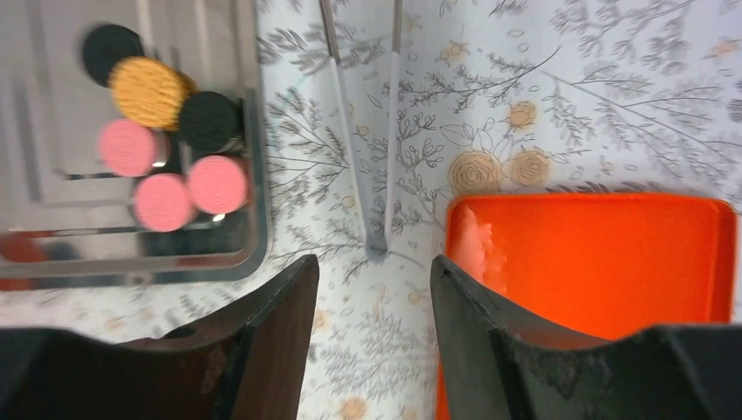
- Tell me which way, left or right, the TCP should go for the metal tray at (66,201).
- Left, no doubt.
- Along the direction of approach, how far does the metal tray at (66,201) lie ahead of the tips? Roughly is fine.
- 5 in more.
